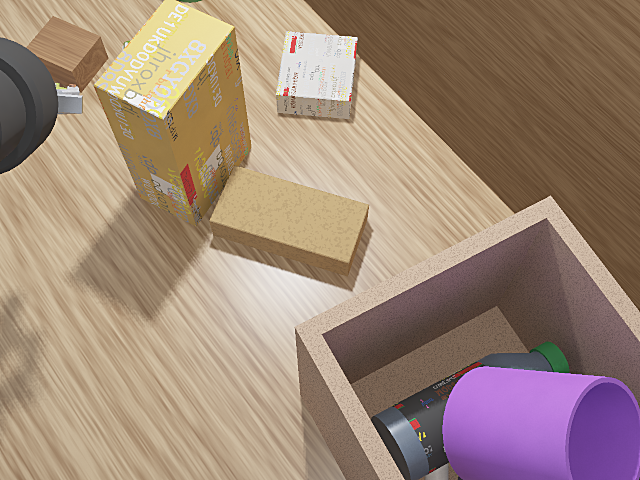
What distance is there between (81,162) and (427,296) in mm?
382

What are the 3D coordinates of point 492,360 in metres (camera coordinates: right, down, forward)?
(0.126, 0.088, 0.576)

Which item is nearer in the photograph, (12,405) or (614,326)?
(614,326)

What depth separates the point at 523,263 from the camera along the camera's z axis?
1.981 ft

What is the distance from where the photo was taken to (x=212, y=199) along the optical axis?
2.399 ft

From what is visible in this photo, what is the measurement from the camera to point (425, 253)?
71.5 centimetres

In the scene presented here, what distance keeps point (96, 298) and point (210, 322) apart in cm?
10.4

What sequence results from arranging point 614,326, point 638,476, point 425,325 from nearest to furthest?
1. point 638,476
2. point 614,326
3. point 425,325

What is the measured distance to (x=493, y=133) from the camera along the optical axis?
1346 mm

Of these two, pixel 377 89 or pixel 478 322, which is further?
pixel 377 89

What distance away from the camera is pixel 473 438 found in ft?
1.62

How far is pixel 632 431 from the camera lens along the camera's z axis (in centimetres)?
48.9

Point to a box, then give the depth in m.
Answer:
(290, 220), 0.695 m

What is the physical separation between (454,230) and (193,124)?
0.26 metres

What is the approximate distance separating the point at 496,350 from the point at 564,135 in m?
0.61

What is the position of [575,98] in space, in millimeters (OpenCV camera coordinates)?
(360, -199, 1115)

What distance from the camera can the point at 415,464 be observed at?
537 millimetres

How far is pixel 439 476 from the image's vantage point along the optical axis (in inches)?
23.98
